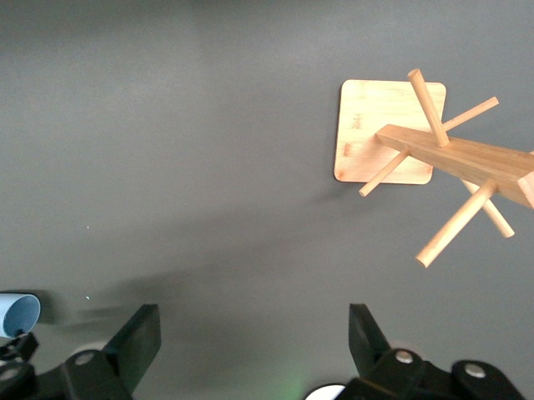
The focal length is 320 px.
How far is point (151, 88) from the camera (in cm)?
51.9
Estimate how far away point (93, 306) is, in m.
0.64
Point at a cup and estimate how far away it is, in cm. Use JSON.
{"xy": [19, 308], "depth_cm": 60.1}
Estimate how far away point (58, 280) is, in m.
0.63
